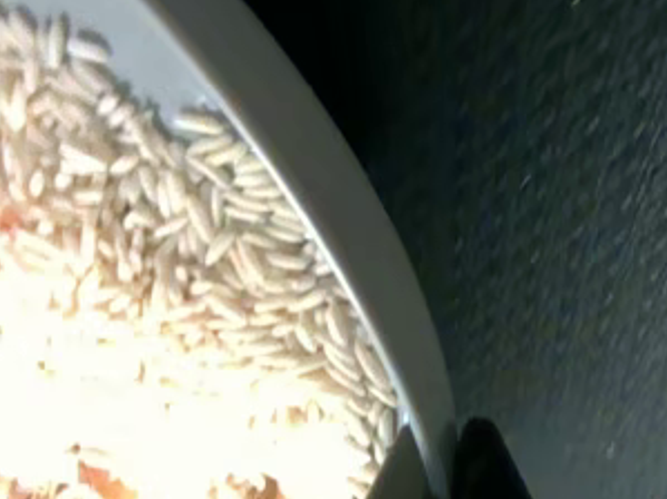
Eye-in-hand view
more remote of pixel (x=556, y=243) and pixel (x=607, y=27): pixel (x=556, y=243)
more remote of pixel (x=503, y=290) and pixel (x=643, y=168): pixel (x=503, y=290)
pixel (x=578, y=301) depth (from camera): 11.9 cm
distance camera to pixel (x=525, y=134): 10.5 cm
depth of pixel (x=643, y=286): 11.2 cm
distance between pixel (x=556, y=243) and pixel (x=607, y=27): 3.7 cm
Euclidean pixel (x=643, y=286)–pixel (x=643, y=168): 2.2 cm
